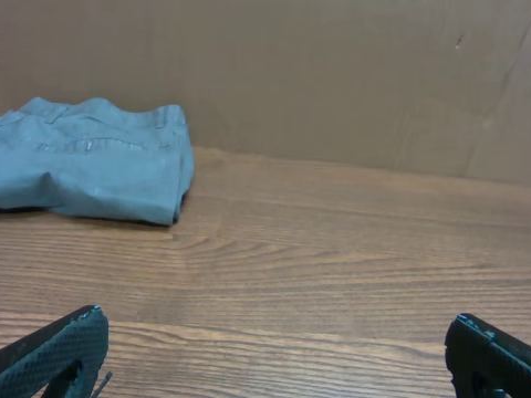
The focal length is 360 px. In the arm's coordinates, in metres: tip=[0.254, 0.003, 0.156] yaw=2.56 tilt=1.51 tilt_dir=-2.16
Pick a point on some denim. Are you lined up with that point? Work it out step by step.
Denim: pixel (87, 159)
Where the gripper would land if lowered vertically: below the picture
Gap right in the picture ≈ -0.212 m
Gap up in the picture ≈ 0.326 m
Picture right, in the arm's axes = (cos(yaw), sin(yaw)) = (cos(2.56), sin(2.56)) = (-0.836, 0.549)
Picture up, in the arm's axes = (-sin(yaw), cos(yaw)) = (-0.549, -0.836)
Move = gap right × picture right + gap up × picture up = -0.212 × (-0.836, 0.549) + 0.326 × (-0.549, -0.836) = (-0.002, -0.389) m
Goal = tip + move = (0.254, 0.003) + (-0.002, -0.389) = (0.252, -0.386) m
Length of the move = √((-0.002)² + (-0.389)²) = 0.389 m
Lined up (within 0.02 m)? 0.389 ≥ 0.02, so no
